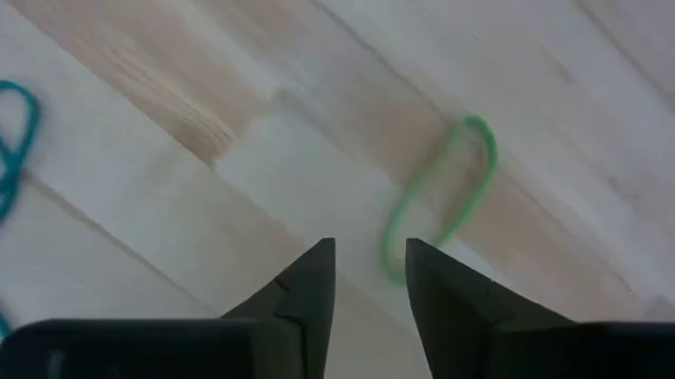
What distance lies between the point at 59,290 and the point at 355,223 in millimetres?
118

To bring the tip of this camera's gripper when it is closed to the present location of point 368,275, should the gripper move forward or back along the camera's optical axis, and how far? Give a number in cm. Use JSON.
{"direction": "forward", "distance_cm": 3.4}

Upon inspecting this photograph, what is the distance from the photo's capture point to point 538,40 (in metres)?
0.146

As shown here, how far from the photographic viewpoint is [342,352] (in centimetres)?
14.4

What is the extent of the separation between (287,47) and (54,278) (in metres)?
0.127

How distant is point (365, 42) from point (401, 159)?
0.163ft

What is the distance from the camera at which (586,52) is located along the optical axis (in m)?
0.148

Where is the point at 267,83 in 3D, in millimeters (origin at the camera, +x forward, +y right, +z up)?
(135, -29, 43)

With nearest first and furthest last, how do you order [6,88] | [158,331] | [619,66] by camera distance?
[158,331], [6,88], [619,66]

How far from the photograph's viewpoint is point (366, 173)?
0.462 ft

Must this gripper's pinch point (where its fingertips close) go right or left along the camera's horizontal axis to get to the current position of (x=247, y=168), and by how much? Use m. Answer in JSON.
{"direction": "left", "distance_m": 0.047}

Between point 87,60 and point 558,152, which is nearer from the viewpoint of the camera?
point 87,60

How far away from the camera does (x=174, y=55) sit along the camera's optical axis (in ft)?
0.429

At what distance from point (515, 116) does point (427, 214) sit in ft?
0.187

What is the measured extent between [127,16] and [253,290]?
117 mm

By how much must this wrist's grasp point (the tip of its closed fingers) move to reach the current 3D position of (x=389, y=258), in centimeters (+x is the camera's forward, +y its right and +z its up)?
(3.5, 1.1, -1.0)

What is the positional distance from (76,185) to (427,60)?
14.7cm

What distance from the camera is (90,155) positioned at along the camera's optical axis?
12.9 centimetres

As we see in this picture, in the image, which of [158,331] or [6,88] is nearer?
[158,331]

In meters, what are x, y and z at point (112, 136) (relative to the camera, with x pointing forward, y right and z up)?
(0.130, -0.087, 0.021)

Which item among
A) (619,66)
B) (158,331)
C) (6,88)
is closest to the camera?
(158,331)

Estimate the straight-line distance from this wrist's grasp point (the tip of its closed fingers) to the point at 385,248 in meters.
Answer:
0.036

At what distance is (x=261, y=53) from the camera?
0.134 metres

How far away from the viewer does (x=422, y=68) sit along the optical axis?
0.463 feet

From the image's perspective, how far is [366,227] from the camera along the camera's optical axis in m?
0.142

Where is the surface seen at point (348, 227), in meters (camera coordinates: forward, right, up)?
(0.141, 0.004, -0.015)
